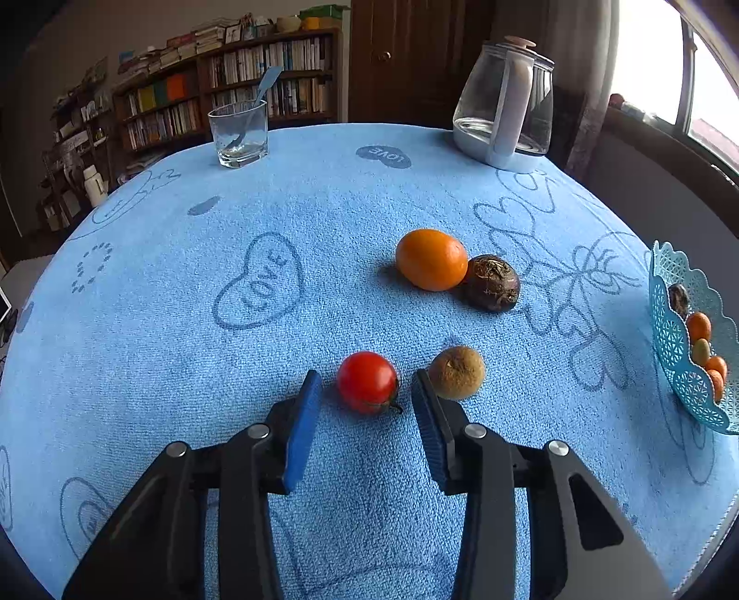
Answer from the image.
[request] What's the spatial distance between the spot at [293, 486] and the spot at [414, 489]?
A. 9 cm B. 4 cm C. 6 cm
[reply] C.
[request] Of the two, the spot at [356, 93] and the spot at [207, 430], which is closest to the camera?
A. the spot at [356, 93] B. the spot at [207, 430]
[reply] B.
[request] How much distance separates the camera from the spot at [424, 161]?
A. 66 cm B. 21 cm C. 45 cm D. 30 cm
[reply] D.
